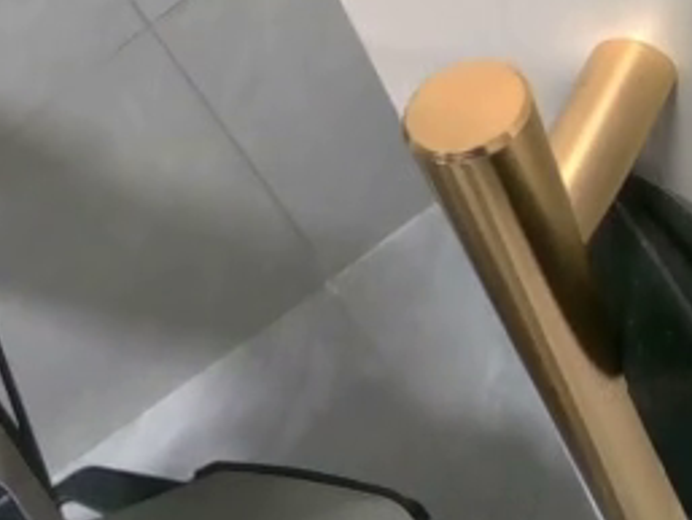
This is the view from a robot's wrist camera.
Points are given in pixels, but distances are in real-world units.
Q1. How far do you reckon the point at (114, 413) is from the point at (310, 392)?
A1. 23.1 centimetres

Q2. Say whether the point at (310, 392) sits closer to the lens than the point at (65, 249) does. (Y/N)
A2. N

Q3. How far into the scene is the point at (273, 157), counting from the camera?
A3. 83.0 centimetres

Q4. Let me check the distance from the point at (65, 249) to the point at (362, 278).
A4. 31.2 centimetres

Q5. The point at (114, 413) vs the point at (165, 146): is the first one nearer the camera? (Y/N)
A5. N

